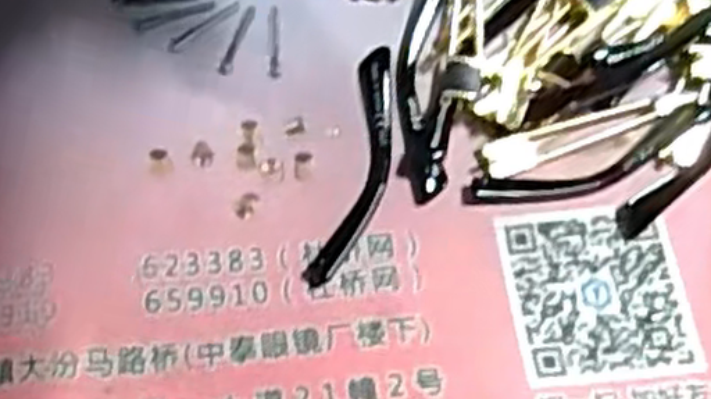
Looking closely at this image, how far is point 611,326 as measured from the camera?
28.0 cm

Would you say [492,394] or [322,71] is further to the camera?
[322,71]

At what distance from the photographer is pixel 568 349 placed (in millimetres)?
276

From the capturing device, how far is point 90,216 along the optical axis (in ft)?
0.93

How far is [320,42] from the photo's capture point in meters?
0.30

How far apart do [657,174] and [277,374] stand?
123 millimetres

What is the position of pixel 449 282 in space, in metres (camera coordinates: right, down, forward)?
(0.026, 0.023, 0.282)

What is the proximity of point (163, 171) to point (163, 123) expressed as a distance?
0.049 ft

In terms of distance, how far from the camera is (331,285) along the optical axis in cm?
27.8

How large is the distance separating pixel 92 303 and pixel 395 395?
0.279 feet

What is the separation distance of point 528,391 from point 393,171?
7.1 centimetres

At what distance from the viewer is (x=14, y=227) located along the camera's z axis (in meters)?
0.29

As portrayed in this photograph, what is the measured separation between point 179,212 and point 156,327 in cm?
3.4

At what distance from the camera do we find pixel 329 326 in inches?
10.76

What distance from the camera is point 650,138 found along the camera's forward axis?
0.978 ft

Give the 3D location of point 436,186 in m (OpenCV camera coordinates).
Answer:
(0.023, -0.004, 0.291)

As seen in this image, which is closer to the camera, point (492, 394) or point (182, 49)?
point (492, 394)

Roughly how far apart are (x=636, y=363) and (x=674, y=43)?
3.82 inches

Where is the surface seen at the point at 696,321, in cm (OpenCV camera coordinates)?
(9.2, 3.3, 28.2)

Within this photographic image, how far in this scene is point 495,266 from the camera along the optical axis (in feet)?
0.93
